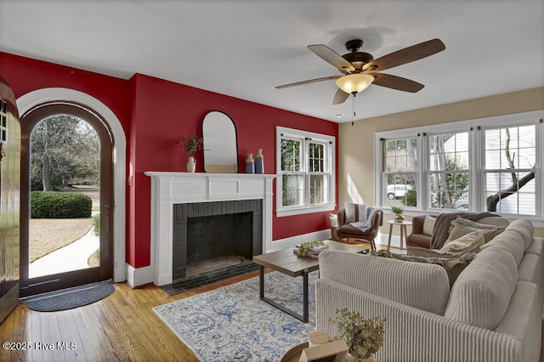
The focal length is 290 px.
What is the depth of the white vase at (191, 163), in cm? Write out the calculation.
Edges: (191, 156), (190, 172)
Actual span ≈ 22.1 cm
Span in pixels = √((191 - 190)² + (172 - 156)²) = 16 px
Depth = focal length × actual span / span in pixels = 290 × 22.1 / 16 = 400.6 cm
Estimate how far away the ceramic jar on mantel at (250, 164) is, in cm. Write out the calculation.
Edges: (249, 153), (249, 173)
Actual span ≈ 31.6 cm
Span in pixels = 173 - 153 = 20 px
Depth = focal length × actual span / span in pixels = 290 × 31.6 / 20 = 458.2 cm
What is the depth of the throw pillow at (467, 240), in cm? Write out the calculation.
Edges: (440, 252), (488, 231)
Actual span ≈ 42.0 cm
Span in pixels = √((488 - 440)² + (252 - 231)²) = 52 px
Depth = focal length × actual span / span in pixels = 290 × 42.0 / 52 = 234.2 cm
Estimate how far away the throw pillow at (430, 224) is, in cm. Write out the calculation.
Edges: (431, 215), (426, 234)
Actual span ≈ 29.2 cm
Span in pixels = √((431 - 426)² + (234 - 215)²) = 20 px
Depth = focal length × actual span / span in pixels = 290 × 29.2 / 20 = 423.4 cm
